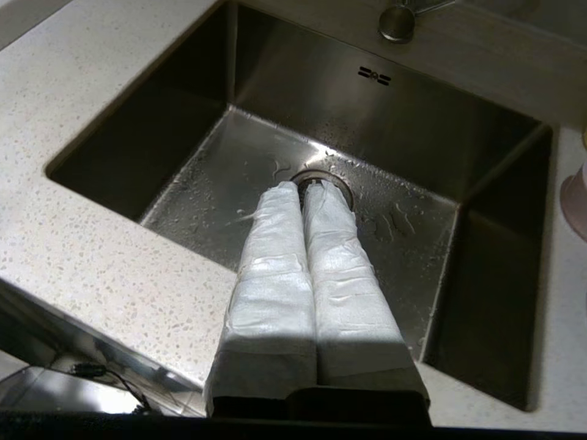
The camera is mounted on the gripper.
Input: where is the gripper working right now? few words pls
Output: Over a kitchen-style sink
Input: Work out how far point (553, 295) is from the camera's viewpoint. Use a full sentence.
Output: Looking through the camera, point (553, 295) is about 0.409 meters away.
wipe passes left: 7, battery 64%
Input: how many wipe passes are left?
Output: 7 passes
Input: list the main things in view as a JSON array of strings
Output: ["sink", "drain", "overflow slots", "countertop", "wrapped gripper fingers", "tap base", "dark cable"]
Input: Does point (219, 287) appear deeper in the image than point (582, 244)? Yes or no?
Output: no
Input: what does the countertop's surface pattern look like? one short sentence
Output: It's pale with small tan and brown speckles all over.
